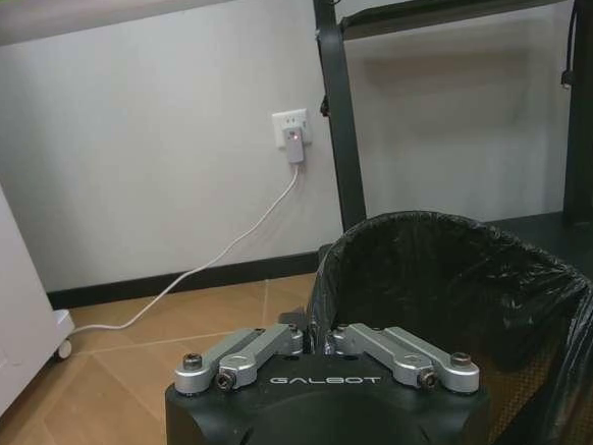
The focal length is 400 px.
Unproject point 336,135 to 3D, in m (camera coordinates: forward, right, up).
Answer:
(0.730, 0.073, 0.156)

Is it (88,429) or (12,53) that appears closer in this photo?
(88,429)

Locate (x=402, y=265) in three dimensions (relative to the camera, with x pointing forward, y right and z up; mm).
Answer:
(279, 74, -30)

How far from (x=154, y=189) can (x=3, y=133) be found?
1.276 ft

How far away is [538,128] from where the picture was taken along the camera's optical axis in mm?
1001

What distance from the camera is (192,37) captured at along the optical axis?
920mm

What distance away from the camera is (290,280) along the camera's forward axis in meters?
1.097

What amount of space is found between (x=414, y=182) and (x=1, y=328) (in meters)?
0.949

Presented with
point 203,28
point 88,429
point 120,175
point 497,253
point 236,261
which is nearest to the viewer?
point 497,253

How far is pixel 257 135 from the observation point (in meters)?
0.998

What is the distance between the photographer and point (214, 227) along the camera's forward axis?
107.7 cm

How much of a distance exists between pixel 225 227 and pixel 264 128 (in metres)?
0.283

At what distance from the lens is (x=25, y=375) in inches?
29.27

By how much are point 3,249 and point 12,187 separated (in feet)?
1.225

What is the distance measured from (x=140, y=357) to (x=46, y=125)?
0.615m

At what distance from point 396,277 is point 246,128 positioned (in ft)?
2.572

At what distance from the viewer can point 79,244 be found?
1088 millimetres

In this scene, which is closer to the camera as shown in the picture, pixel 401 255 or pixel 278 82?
pixel 401 255

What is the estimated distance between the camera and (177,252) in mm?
1100

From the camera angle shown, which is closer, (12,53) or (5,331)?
(5,331)

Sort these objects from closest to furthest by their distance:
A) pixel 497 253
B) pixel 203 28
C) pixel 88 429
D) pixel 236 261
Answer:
pixel 497 253
pixel 88 429
pixel 203 28
pixel 236 261

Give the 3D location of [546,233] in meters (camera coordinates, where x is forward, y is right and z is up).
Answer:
(0.922, 0.577, -0.026)

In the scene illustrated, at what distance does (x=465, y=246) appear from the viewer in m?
0.276
